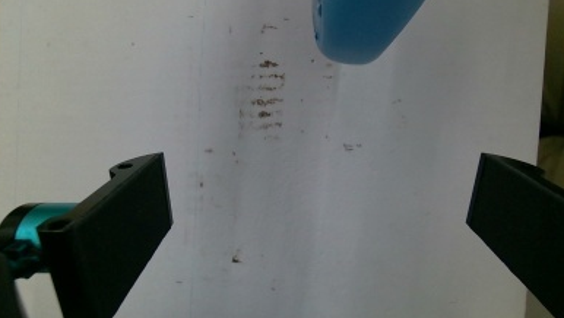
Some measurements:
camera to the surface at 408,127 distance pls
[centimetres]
It's 27.4 cm away.
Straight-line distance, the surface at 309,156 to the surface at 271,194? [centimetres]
Straight line: 4.8 cm.
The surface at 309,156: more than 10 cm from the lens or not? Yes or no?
yes
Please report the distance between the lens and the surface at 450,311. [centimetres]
It's 27.4 cm away.
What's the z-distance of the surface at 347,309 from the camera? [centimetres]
28.2 cm from the camera.
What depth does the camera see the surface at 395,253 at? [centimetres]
27.7 cm.
